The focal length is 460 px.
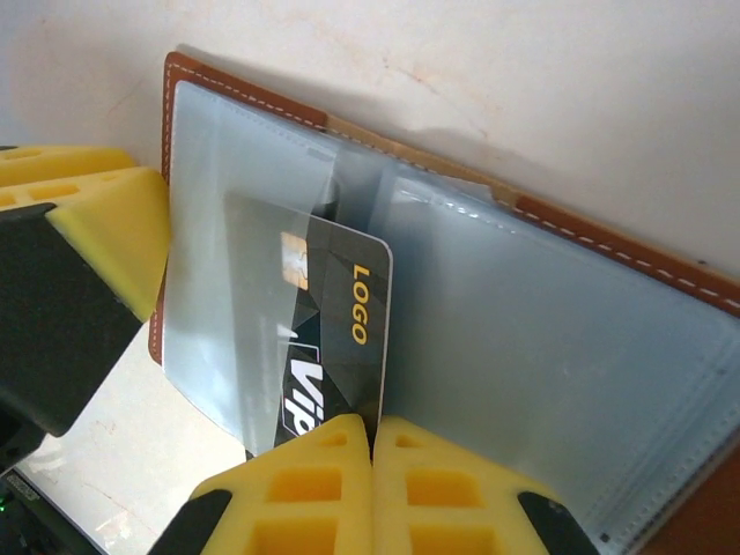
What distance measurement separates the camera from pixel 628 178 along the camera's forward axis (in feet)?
0.236

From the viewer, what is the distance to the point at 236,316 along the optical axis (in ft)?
0.400

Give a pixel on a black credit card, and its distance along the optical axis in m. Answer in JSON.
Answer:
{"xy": [337, 313], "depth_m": 0.096}

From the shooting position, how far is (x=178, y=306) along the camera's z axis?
139mm

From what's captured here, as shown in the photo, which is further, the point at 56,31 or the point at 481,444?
the point at 56,31

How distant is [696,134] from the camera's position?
6.6 cm

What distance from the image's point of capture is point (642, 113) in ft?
0.225

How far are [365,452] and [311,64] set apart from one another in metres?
0.081

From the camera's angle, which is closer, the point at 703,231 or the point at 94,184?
the point at 703,231

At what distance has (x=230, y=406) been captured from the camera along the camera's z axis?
0.437 feet

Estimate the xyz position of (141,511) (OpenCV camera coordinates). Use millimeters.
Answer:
(-114, 118, 227)

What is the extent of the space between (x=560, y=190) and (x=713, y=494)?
5.5 cm

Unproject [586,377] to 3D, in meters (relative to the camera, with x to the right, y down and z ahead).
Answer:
(0.038, 0.017, 0.079)

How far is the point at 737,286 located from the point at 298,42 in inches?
3.71

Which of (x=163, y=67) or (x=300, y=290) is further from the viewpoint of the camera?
(x=163, y=67)

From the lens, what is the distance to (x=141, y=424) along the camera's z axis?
199 mm

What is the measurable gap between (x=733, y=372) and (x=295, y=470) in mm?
68

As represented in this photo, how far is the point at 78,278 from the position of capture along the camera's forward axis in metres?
0.103
